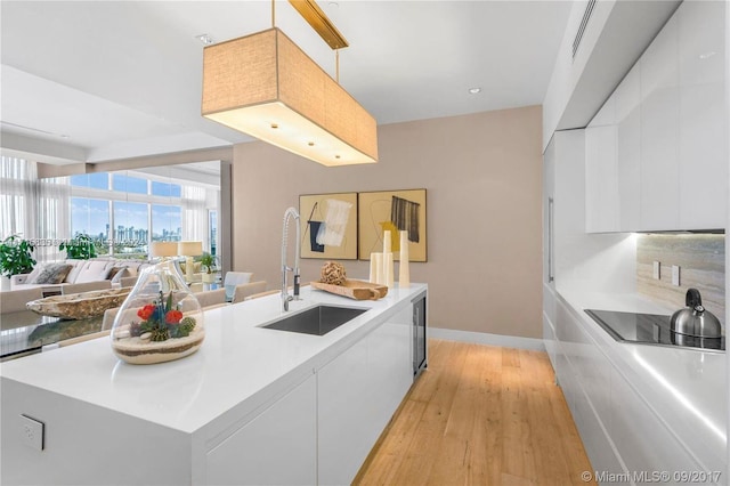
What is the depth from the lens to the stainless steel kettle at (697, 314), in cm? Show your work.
Opposite edges: (670, 324), (721, 324)
True size parallel to the image plane ~ 22.9 cm
Size in pixels = 721 - 670 = 51 px
Focal length ~ 340 px
Distance from the camera = focal length * true size / size in pixels = 340 * 22.9 / 51 = 152.7 cm
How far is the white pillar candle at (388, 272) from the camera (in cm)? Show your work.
Opposite edges: (388, 252), (389, 288)
True size parallel to the image plane ~ 30.2 cm
Size in pixels = sqrt((389 - 388)**2 + (288 - 252)**2) = 36 px
Distance from the camera = focal length * true size / size in pixels = 340 * 30.2 / 36 = 285.2 cm
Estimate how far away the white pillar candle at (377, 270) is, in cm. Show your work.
Opposite edges: (376, 252), (376, 283)
True size parallel to the image plane ~ 26.7 cm
Size in pixels = 283 - 252 = 31 px
Distance from the camera = focal length * true size / size in pixels = 340 * 26.7 / 31 = 292.8 cm
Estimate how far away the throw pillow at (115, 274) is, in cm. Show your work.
Opposite edges: (107, 273), (127, 273)
True size parallel to the image plane ~ 33.8 cm
Size in pixels = 127 - 107 = 20 px
Distance from the camera = focal length * true size / size in pixels = 340 * 33.8 / 20 = 574.6 cm
